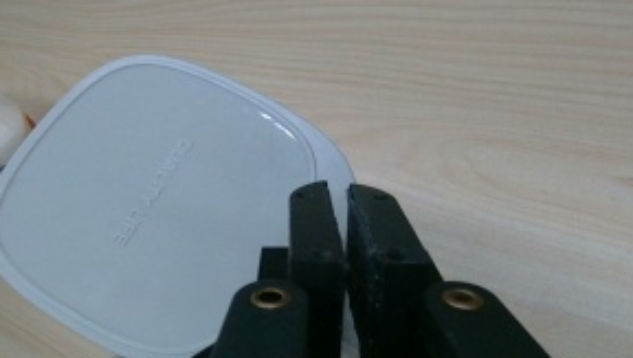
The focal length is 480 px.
The real-world distance between the point at x=40, y=337 and the point at x=405, y=207 is approximately 21.4 cm.
Of the point at x=236, y=60 and the point at x=449, y=115, the one farther from the camera is the point at x=236, y=60.
The distance of the point at x=449, y=115 from the point at x=458, y=58 is about 4.4 cm.
From where the picture was taken, the point at x=607, y=38 is about 27.0 cm away.
In camera coordinates, the point at x=40, y=337 has a depth of 25.9 cm.
